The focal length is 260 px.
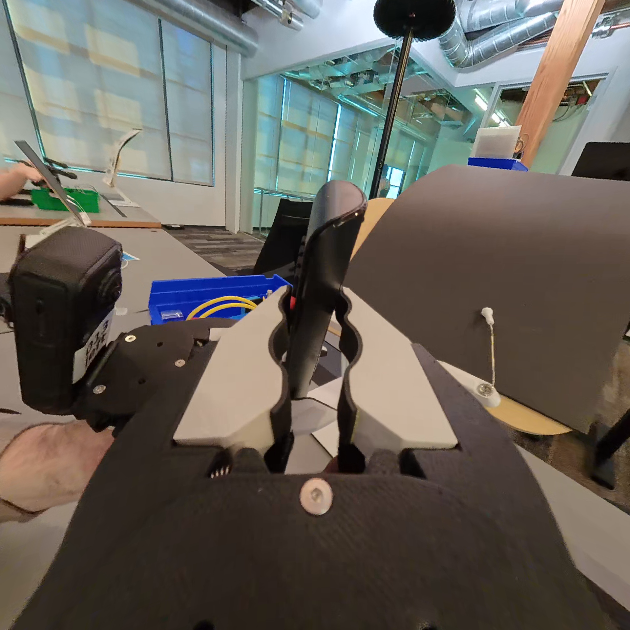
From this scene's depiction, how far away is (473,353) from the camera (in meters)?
0.271

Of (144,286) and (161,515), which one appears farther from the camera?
(144,286)

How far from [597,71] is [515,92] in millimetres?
904

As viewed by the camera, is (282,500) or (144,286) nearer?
(282,500)

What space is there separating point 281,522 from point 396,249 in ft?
1.194

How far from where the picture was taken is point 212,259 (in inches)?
133.41

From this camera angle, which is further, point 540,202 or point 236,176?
point 236,176

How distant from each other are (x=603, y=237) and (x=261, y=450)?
414 millimetres

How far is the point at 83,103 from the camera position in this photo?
343.0cm

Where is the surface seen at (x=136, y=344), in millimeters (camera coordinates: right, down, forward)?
(-121, 20, 179)

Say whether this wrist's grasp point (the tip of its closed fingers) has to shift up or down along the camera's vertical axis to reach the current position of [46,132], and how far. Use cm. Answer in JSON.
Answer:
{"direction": "up", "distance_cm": 228.1}

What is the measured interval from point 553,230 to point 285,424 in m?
0.398

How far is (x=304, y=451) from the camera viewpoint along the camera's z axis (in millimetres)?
356

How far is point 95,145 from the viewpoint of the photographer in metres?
3.645

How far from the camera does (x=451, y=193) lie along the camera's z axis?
0.403 metres

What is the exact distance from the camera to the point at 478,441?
63mm

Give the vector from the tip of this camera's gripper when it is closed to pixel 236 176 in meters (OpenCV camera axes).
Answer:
(-1.391, -2.428, 4.505)

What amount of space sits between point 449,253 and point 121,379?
359 mm

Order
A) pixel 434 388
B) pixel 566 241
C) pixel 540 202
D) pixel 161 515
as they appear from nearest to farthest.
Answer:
1. pixel 161 515
2. pixel 434 388
3. pixel 566 241
4. pixel 540 202

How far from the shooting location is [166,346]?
7.14 inches

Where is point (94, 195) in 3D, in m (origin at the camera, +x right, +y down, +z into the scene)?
(-1.259, -0.683, 1.505)

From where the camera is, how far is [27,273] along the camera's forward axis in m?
0.102

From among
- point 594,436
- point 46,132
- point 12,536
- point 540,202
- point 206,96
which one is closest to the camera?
point 12,536

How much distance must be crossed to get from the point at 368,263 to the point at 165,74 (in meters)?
5.318

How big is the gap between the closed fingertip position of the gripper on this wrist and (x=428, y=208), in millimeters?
322

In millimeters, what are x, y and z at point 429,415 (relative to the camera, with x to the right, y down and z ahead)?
(30, 26, 69)

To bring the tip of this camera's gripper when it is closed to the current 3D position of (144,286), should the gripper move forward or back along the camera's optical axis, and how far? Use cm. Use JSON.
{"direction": "forward", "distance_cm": 67.8}
